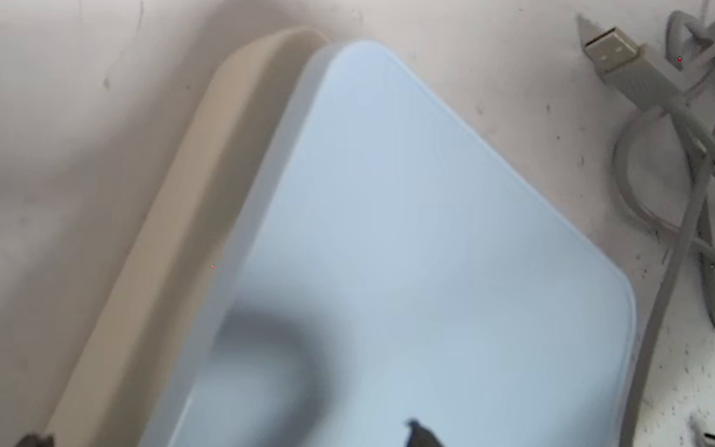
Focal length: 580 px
* **nearer of the surface at (655, 439) and the surface at (501, 224):** The surface at (501, 224).
* **the surface at (671, 231) depth value:** 270 mm.
* **sensor-to-surface at (358, 153) distance:** 116 mm.
* **depth to the surface at (152, 95):** 118 mm.
* **camera-to-surface at (627, 412) distance:** 258 mm.
* **the surface at (627, 412)–the surface at (152, 95) distance:** 215 mm.
* **distance the surface at (671, 231) to the surface at (501, 224):** 151 mm.
* **the surface at (472, 90) camera range:** 192 mm.
